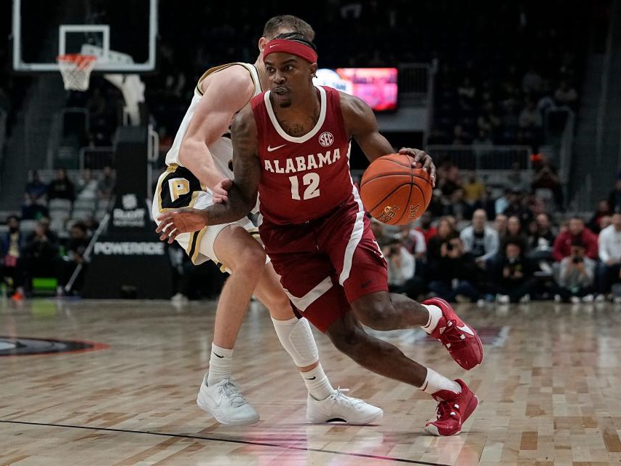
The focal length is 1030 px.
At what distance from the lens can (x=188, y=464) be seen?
11.8 feet

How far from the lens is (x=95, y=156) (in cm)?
2145

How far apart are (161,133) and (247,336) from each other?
45.0ft

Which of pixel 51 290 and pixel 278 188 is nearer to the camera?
pixel 278 188

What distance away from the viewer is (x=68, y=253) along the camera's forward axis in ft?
55.4

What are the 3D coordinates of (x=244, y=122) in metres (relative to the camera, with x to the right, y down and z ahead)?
(-0.28, -0.46, 4.35)

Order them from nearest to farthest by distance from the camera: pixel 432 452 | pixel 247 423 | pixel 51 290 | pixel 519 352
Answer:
pixel 432 452 < pixel 247 423 < pixel 519 352 < pixel 51 290

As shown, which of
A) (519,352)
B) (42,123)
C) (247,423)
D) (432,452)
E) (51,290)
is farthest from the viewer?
(42,123)

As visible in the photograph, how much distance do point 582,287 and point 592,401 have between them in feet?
33.7

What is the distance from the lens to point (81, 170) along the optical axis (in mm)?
20954

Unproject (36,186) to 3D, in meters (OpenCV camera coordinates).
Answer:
(-5.34, -0.90, 20.11)

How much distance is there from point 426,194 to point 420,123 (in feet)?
65.5

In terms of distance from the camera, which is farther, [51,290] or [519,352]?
[51,290]

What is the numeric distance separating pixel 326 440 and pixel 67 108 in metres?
20.5

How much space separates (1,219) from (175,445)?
18002 millimetres

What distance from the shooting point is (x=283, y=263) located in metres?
4.50

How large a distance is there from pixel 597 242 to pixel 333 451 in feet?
39.9

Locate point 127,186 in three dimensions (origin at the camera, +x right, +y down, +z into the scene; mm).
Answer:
(-2775, -713, 15687)

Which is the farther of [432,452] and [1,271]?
[1,271]

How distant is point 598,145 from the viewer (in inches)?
844

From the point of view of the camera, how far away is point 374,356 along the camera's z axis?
4.34m

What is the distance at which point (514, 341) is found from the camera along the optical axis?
28.6 ft

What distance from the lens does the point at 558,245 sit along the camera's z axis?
15.3 meters
